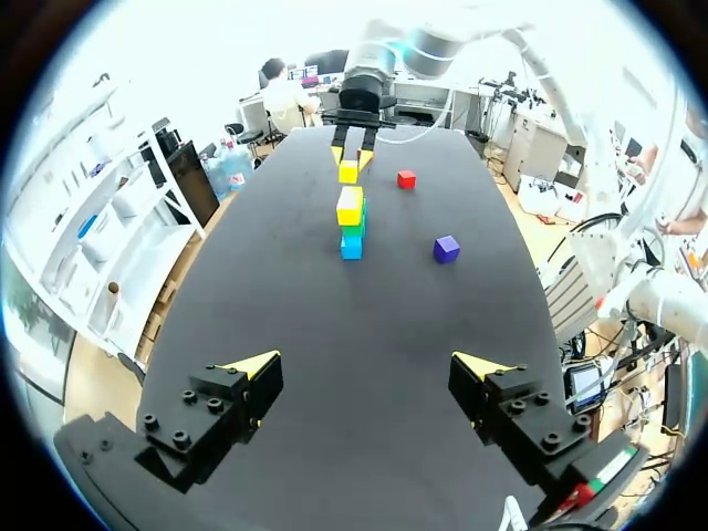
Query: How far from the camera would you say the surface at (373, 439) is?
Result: Roughly 0.218 m.
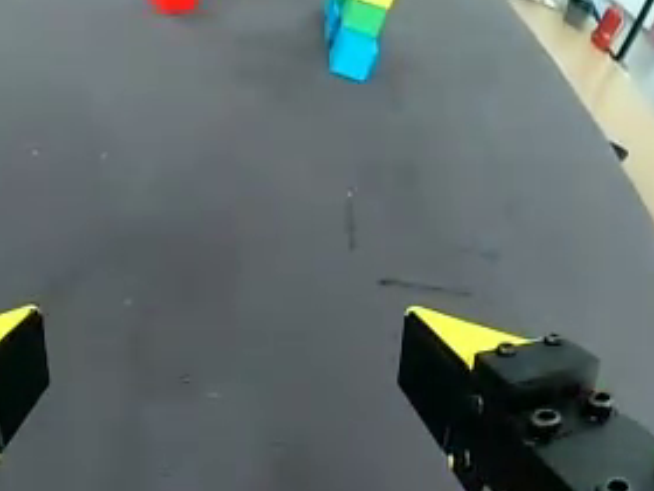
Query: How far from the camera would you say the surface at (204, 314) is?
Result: Roughly 0.207 m.
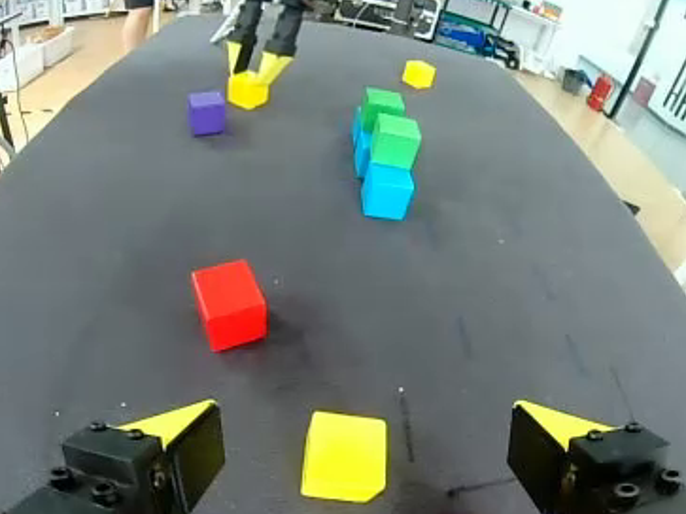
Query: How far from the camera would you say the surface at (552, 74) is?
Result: Roughly 4.032 m.
